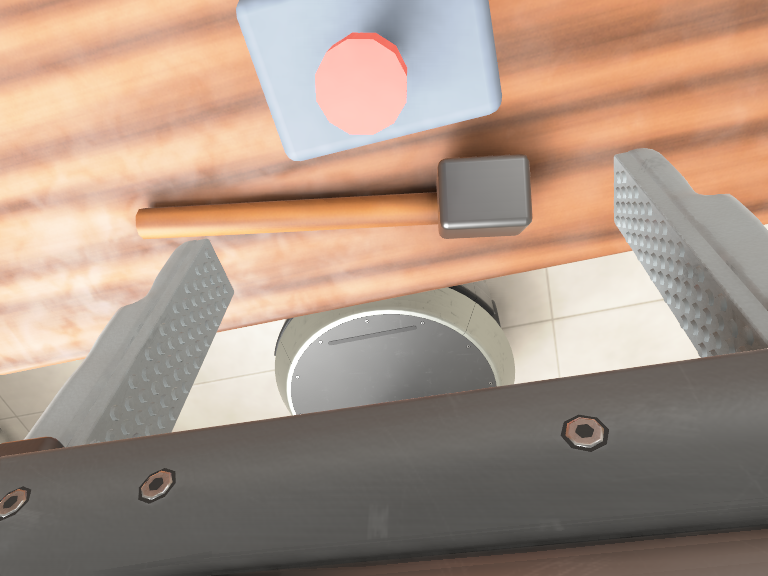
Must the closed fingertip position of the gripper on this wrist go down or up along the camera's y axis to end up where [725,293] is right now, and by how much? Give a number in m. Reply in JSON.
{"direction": "down", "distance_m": 0.017}

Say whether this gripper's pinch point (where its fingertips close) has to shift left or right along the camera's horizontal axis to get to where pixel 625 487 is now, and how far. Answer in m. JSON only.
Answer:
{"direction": "right", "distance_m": 0.017}

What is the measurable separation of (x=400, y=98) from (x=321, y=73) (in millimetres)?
31

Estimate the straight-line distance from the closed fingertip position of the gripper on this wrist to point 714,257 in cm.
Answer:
7.7

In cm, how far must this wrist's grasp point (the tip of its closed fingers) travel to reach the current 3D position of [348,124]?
8.2

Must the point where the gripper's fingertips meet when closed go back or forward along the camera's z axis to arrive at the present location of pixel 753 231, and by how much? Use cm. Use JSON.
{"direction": "back", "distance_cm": 5.4}

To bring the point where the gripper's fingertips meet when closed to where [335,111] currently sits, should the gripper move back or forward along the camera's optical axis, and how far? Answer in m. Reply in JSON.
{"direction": "forward", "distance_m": 0.060}

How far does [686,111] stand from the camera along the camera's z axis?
399 millimetres

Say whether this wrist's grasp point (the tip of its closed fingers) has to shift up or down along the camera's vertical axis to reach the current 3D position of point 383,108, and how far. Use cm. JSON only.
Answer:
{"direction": "up", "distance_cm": 5.3}

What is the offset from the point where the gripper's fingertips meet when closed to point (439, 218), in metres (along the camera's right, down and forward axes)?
(0.034, -0.033, 0.237)

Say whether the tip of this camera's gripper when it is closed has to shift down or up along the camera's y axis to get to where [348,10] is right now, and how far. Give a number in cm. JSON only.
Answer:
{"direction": "up", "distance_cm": 11.4}

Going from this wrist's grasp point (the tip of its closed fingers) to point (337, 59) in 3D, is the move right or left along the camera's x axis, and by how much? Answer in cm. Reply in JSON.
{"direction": "left", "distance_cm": 2.3}

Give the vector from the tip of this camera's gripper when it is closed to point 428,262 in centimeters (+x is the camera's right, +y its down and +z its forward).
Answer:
(3.3, -0.6, 32.1)

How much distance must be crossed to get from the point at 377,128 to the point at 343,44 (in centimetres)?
3.3

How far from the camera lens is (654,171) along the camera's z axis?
12.3 centimetres

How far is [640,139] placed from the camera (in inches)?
16.17

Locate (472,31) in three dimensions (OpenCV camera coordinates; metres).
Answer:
(0.042, -0.122, 0.258)

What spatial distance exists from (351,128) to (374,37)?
0.03m

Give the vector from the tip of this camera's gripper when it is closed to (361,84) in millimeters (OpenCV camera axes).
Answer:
(-15, -61, 55)

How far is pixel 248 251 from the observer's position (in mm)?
475
